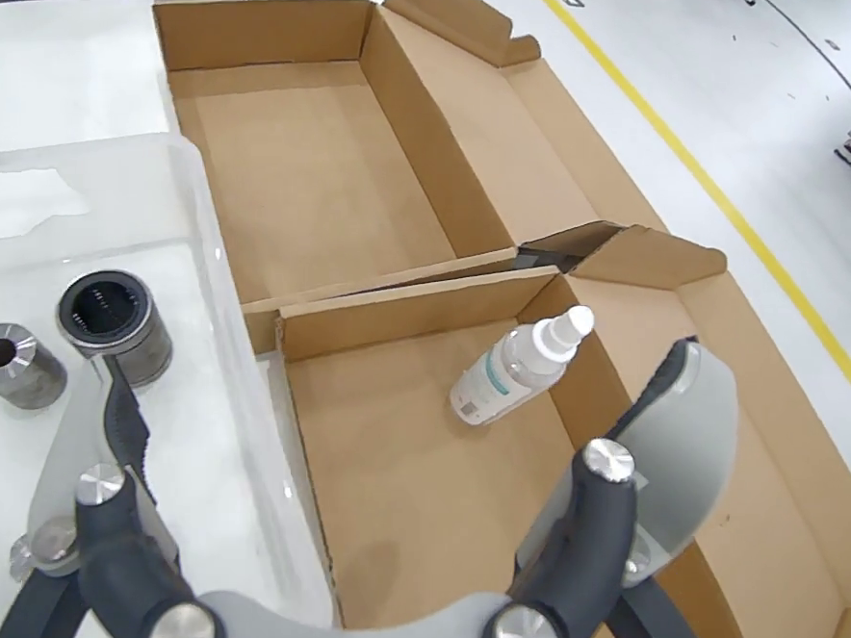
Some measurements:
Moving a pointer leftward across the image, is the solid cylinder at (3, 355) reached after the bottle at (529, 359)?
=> yes
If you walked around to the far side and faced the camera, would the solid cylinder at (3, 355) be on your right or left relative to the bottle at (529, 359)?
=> right
